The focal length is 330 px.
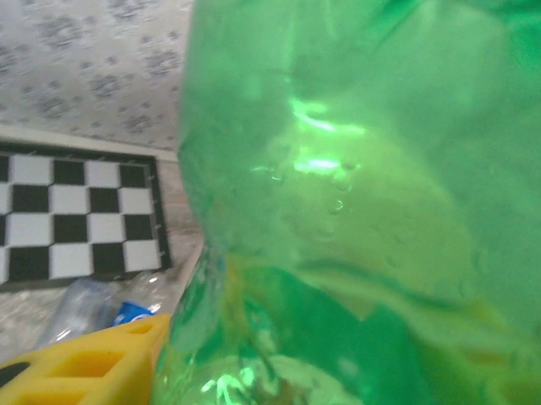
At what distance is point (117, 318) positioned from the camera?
37.9 centimetres

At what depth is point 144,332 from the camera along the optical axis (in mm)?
75

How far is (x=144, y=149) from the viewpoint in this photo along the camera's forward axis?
0.57 meters

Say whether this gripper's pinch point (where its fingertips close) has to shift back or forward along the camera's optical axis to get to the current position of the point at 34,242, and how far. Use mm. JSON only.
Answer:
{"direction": "forward", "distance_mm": 278}

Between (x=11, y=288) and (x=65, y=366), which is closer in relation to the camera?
(x=65, y=366)

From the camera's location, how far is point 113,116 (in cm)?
50.5

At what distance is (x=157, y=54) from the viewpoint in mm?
426

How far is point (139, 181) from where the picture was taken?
1.566 ft

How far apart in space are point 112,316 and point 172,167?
0.27 meters

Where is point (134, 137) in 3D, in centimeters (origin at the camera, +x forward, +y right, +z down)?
(55.6, -23.5, -11.1)

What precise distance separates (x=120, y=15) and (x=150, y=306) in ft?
1.10

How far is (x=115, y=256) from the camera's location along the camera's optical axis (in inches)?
16.25

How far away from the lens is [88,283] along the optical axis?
1.238ft

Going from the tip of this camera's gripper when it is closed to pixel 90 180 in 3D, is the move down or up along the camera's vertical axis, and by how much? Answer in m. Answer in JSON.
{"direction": "up", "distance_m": 0.064}

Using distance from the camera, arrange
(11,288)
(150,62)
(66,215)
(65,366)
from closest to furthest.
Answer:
(65,366)
(11,288)
(66,215)
(150,62)

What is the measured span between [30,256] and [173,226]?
0.19 meters

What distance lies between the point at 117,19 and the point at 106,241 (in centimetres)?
26.3

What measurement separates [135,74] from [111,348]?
456mm

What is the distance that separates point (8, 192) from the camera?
0.38m

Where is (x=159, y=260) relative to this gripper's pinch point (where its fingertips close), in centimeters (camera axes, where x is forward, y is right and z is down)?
(34.7, -15.5, 4.1)

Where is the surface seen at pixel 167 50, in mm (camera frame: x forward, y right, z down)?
(425, -138, -197)

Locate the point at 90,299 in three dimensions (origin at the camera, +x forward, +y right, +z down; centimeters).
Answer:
(36.9, -20.6, 10.9)

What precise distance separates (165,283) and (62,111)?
0.965 feet

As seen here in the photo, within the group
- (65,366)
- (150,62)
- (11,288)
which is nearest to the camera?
(65,366)

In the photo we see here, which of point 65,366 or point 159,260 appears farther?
point 159,260

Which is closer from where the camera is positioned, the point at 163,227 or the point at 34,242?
the point at 34,242

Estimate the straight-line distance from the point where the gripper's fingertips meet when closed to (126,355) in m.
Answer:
0.04
